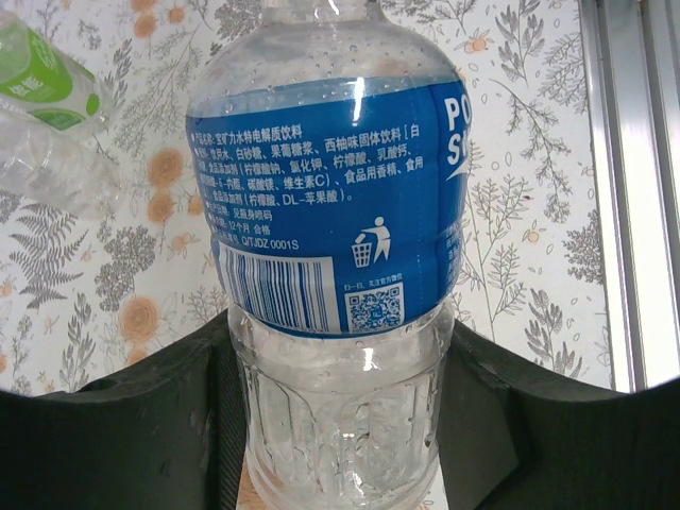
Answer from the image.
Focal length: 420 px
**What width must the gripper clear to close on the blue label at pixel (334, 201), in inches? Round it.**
Close to 2 in.

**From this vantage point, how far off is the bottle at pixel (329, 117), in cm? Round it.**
The camera is 7 cm from the bottle at pixel (329, 117).

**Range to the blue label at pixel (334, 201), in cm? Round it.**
It's about 7 cm away.

